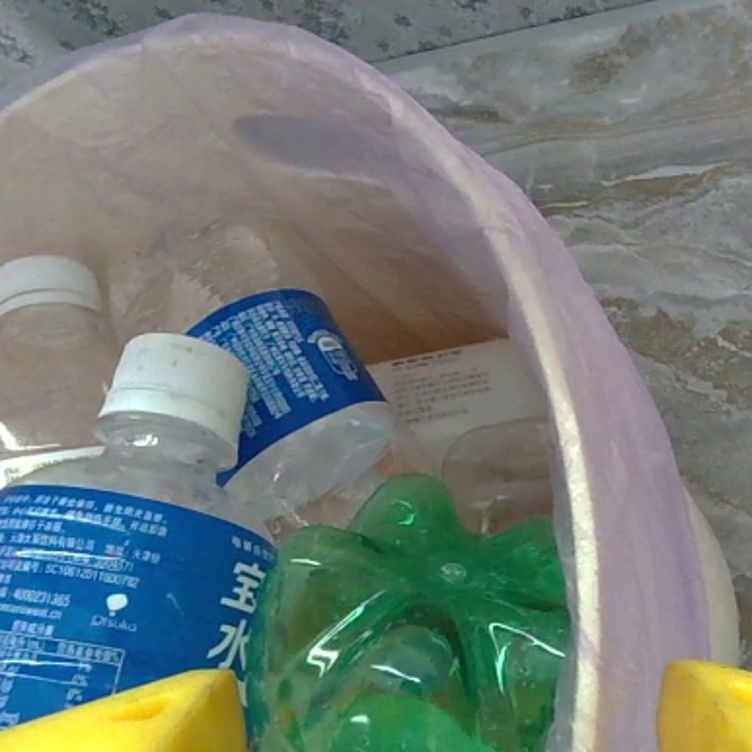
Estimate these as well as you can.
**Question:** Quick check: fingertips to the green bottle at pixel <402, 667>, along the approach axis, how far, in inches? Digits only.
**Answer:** 0.5

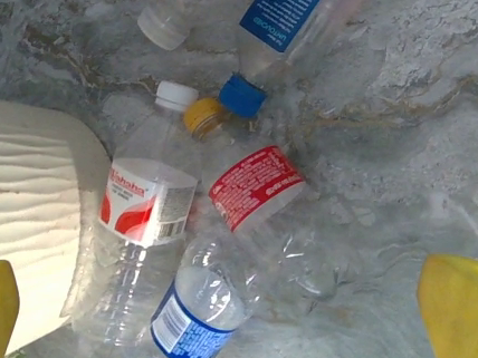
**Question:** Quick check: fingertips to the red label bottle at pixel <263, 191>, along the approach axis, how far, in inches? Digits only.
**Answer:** 6.2

